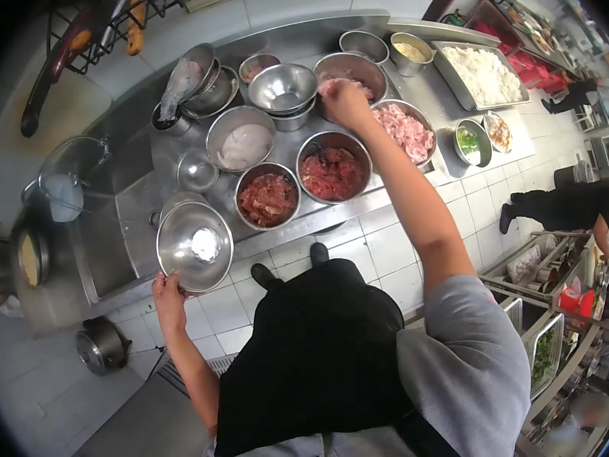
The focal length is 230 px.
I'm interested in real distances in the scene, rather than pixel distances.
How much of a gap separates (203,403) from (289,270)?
1.080m

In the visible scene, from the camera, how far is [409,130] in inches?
19.46

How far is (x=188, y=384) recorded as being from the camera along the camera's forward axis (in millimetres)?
327

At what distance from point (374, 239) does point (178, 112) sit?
124.2 cm

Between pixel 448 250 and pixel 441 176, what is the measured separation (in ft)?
1.262

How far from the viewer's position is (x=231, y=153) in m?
0.597

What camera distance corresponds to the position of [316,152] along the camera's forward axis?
597 millimetres

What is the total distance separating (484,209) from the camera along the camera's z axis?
1313 mm

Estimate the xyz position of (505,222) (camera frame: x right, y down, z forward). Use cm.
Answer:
(149.8, -7.2, 125.7)

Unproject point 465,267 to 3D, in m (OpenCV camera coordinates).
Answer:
(0.240, 0.055, 0.285)

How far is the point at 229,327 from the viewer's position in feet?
4.356

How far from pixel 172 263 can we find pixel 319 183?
0.400 m

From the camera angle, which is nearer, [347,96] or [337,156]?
[347,96]

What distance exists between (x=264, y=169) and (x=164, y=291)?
384 millimetres

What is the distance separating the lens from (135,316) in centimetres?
125.8

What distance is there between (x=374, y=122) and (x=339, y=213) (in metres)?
0.294

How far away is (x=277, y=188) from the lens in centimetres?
57.4

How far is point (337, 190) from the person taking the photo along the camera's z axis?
59.4 centimetres

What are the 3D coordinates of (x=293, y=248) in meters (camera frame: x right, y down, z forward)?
(-0.063, 0.120, 1.393)
